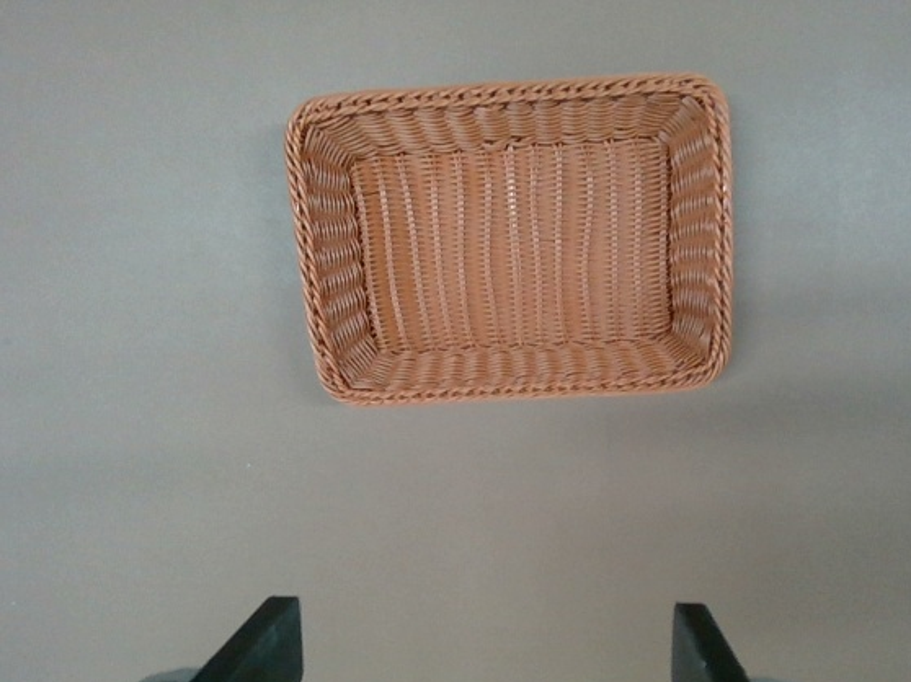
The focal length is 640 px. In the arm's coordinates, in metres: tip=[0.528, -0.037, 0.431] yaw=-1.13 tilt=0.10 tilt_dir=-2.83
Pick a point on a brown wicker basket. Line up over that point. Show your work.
Brown wicker basket: at (510, 240)
Where the gripper would land: (521, 388)
Error right in the picture ≈ -0.008 m
Error up in the picture ≈ 0.123 m
Picture right, in the arm's axes = (cos(yaw), sin(yaw)) = (cos(-1.13), sin(-1.13)) = (0.427, -0.904)
Picture up, in the arm's axes = (-sin(yaw), cos(yaw)) = (0.904, 0.427)
Move = error right × picture right + error up × picture up = -0.008 × (0.427, -0.904) + 0.123 × (0.904, 0.427) = (0.108, 0.060) m
Target = tip + move = (0.528, -0.037) + (0.108, 0.060) = (0.636, 0.023) m
Distance to move = √(0.108² + 0.060²) = 0.124 m
Lined up before moving (within 0.02 m)? 0.124 ≥ 0.02, so no
